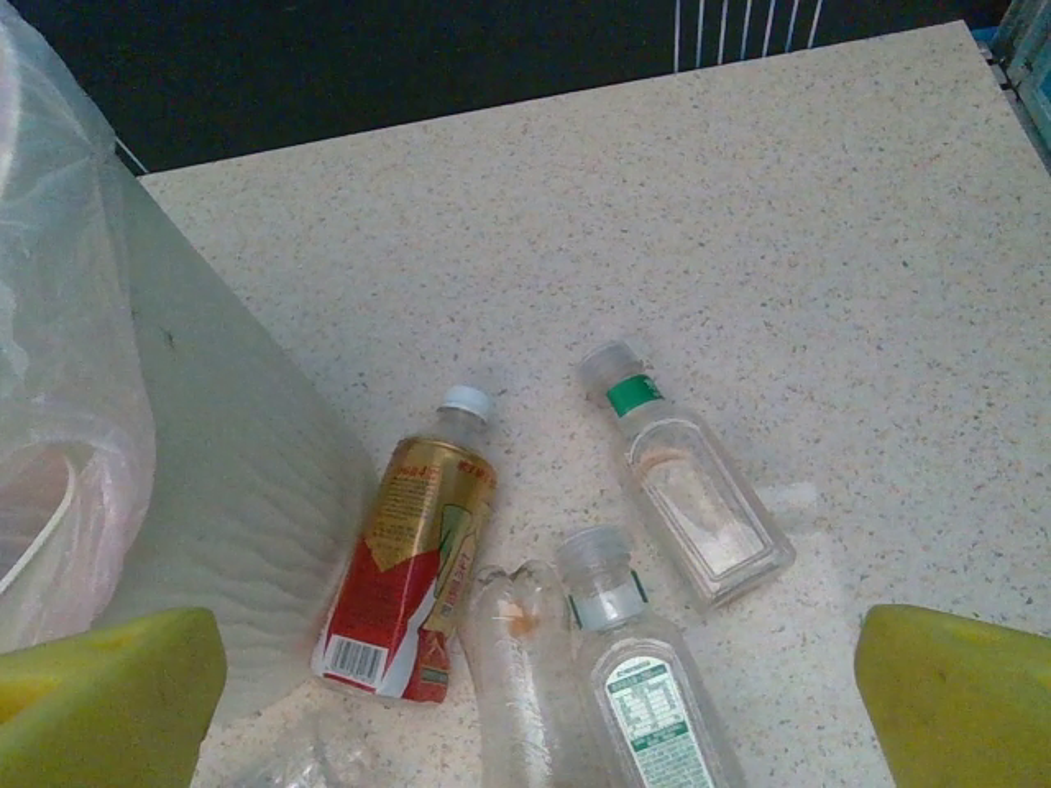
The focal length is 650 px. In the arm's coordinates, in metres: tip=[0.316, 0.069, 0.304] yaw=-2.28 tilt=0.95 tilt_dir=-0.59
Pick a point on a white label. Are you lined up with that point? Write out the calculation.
White label: pixel (644, 693)
Going straight down, the gripper lands at: (619, 702)
Offset right in the image ≈ 0.012 m
Offset up in the image ≈ 0.004 m
Image right, in the arm's axes = (cos(yaw), sin(yaw)) = (cos(-2.28), sin(-2.28)) = (-0.651, -0.759)
Image up, in the arm's axes = (-sin(yaw), cos(yaw)) = (0.759, -0.651)
Move = offset right · image right + offset up · image up = 0.012 · (-0.651, -0.759) + 0.004 · (0.759, -0.651) = (-0.005, -0.012) m
Goal = tip + move = (0.316, 0.069) + (-0.005, -0.012) = (0.311, 0.057) m
Length of the move = √((-0.005)² + (-0.012)²) = 0.013 m
Lined up (within 0.02 m)? 0.013 < 0.02, so yes
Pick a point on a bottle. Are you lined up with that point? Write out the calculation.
Bottle: pixel (706, 516)
Going straight down, the gripper lands at: (619, 702)
Offset right in the image ≈ 0.051 m
Offset up in the image ≈ 0.087 m
Image right, in the arm's axes = (cos(yaw), sin(yaw)) = (cos(-2.28), sin(-2.28)) = (-0.651, -0.759)
Image up, in the arm's axes = (-sin(yaw), cos(yaw)) = (0.759, -0.651)
Move = offset right · image right + offset up · image up = 0.051 · (-0.651, -0.759) + 0.087 · (0.759, -0.651) = (0.033, -0.095) m
Goal = tip + move = (0.316, 0.069) + (0.033, -0.095) = (0.349, -0.026) m
Length of the move = √(0.033² + (-0.095)²) = 0.101 m
Lined up (within 0.02 m)? 0.101 ≥ 0.02, so no
